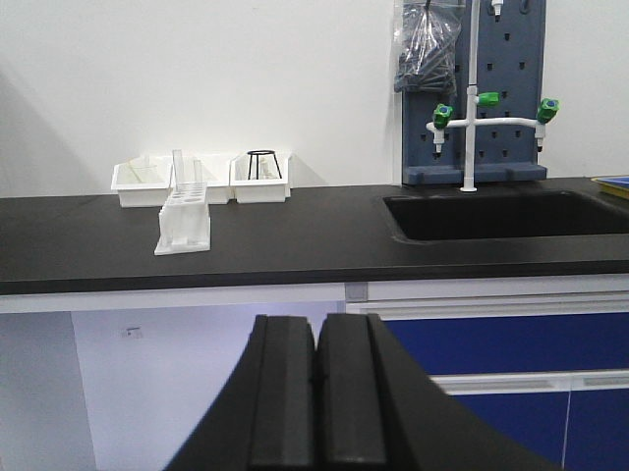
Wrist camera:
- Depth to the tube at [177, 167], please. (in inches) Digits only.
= 39.6
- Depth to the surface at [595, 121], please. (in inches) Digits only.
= 58.6
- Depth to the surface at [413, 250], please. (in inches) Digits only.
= 34.4
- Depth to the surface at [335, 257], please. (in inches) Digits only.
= 33.7
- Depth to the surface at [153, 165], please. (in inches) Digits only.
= 59.3
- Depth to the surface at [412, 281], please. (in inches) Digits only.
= 31.9
